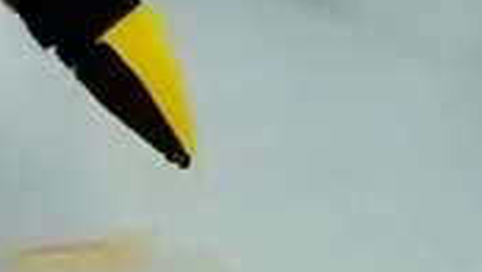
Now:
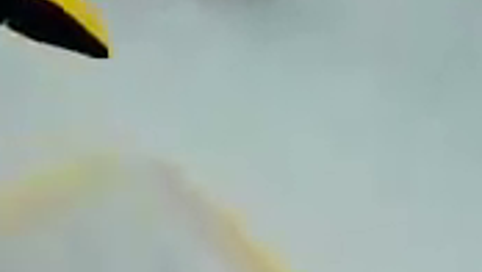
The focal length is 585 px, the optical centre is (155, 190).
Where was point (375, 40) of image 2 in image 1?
[387, 19]
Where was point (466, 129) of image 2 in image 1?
[449, 94]
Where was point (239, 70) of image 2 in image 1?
[265, 26]
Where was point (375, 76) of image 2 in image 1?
[379, 45]
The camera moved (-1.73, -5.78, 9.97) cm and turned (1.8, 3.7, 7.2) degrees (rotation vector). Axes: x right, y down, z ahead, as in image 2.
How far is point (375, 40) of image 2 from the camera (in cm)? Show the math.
Same point in image 1: (387, 19)
Lens distortion: too large to triangulate
Estimated depth ≈ 54.5 cm
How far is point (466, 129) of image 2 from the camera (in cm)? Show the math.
Same point in image 1: (449, 94)
Lens distortion: too large to triangulate
Estimated depth ≈ 42.4 cm
